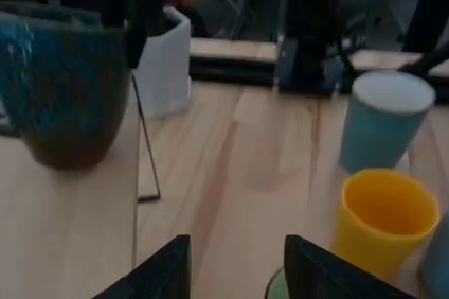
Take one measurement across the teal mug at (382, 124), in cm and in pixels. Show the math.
Actual size ≈ 8.4 cm
Endpoints: (347, 117), (417, 131)
Size in the image = √((417 − 347)² + (131 − 117)²) = 71 px
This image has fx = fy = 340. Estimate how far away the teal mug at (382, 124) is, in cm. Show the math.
Distance from the camera = focal length × actual size / size in the image = 340 × 8.4 / 71 = 40.2 cm
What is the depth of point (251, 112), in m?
0.604
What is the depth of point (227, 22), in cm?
301.4
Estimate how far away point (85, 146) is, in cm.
25.8
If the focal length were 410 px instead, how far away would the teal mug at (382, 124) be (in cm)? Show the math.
Distance from the camera = focal length × actual size / size in the image = 410 × 8.4 / 71 = 48.5 cm
